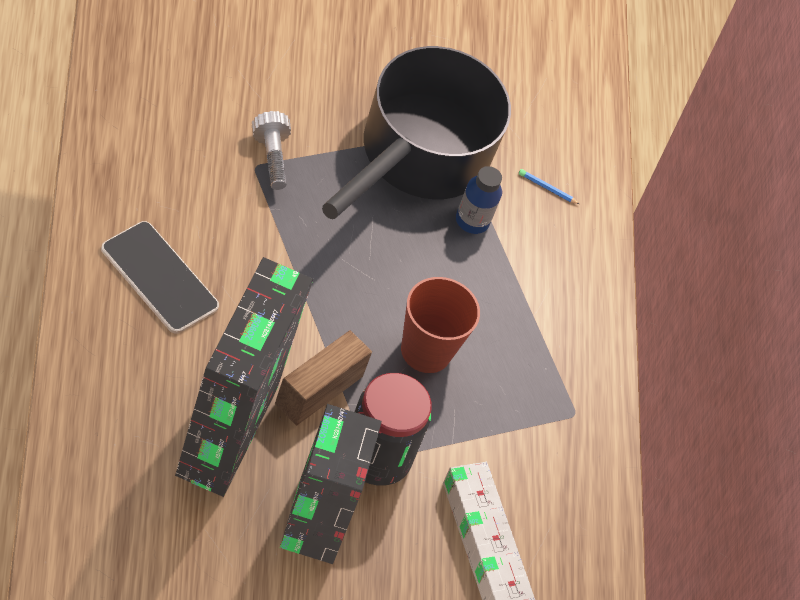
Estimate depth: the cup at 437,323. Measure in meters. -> ~3.29 metres
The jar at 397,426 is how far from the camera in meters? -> ~3.07 metres
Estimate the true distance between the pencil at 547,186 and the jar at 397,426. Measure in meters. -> ~0.51 metres
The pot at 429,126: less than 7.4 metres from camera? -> Yes
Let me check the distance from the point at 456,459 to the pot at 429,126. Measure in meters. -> ~0.48 metres
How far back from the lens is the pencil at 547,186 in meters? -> ~3.46 metres
